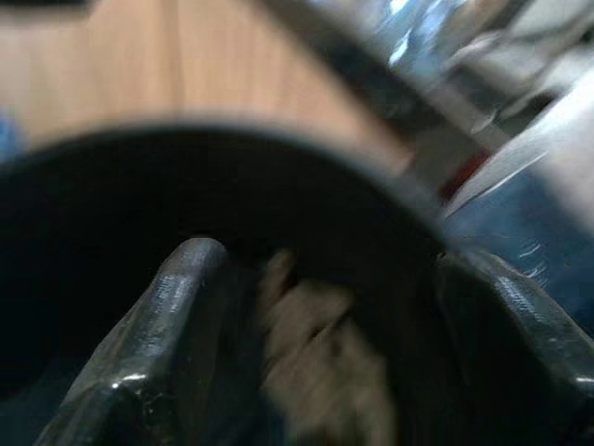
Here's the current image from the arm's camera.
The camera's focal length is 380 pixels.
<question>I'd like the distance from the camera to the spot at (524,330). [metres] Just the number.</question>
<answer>0.064</answer>
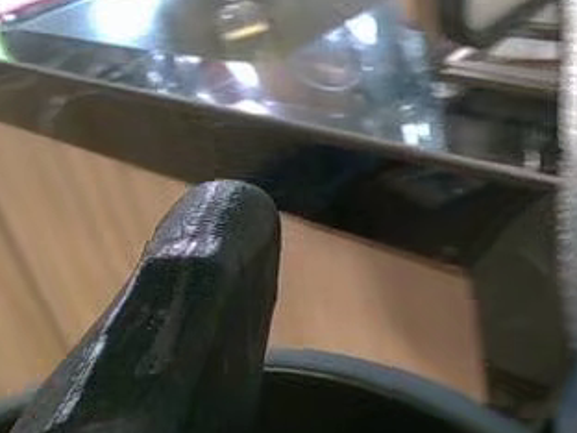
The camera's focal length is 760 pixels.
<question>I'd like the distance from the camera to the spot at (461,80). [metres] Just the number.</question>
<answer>0.556</answer>
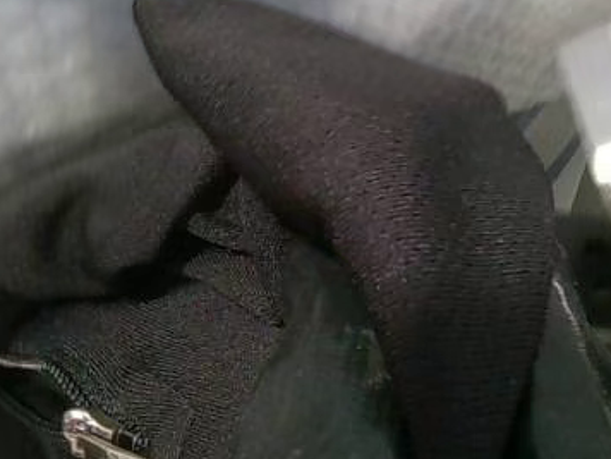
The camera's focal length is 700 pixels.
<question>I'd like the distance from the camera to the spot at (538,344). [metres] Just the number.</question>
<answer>0.062</answer>
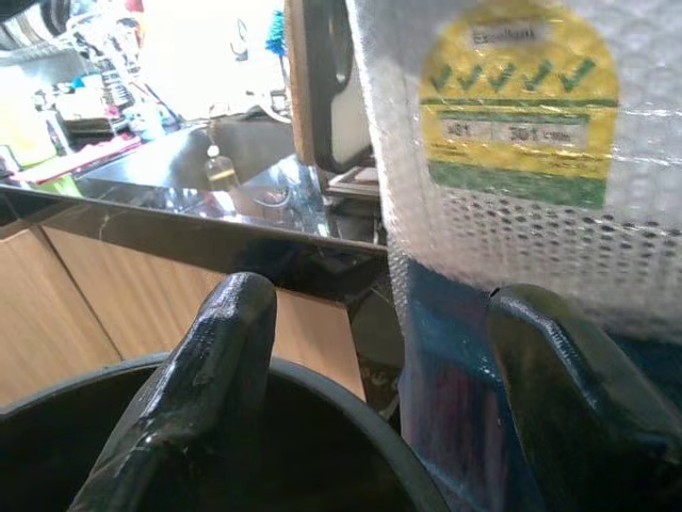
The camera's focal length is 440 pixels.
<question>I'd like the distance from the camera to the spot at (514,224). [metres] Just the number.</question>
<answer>0.218</answer>
